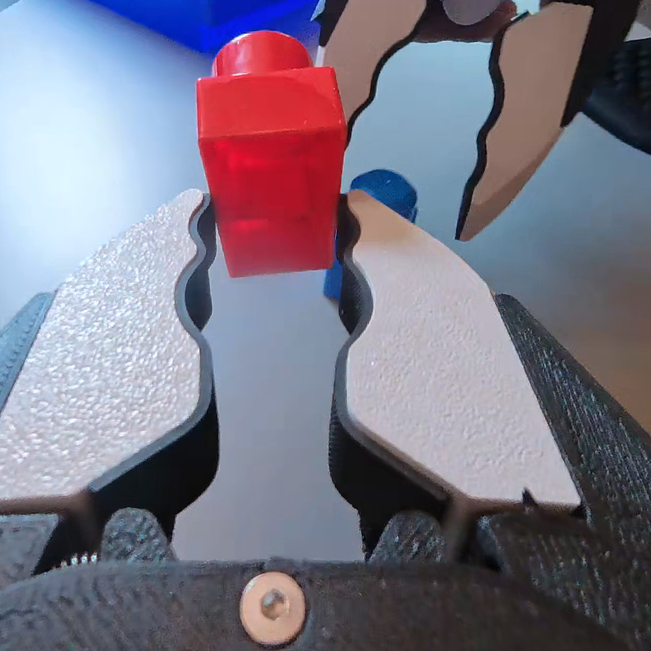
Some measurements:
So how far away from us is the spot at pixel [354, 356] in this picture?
Looks like 0.084 meters.

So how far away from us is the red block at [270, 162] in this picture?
Looks like 0.112 meters.

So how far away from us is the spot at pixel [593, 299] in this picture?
Looks like 0.267 meters.

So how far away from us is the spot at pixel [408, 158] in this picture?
Looks like 0.317 meters.

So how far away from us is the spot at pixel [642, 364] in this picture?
Looks like 0.248 meters.

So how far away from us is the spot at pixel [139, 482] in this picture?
Looks like 0.069 meters.

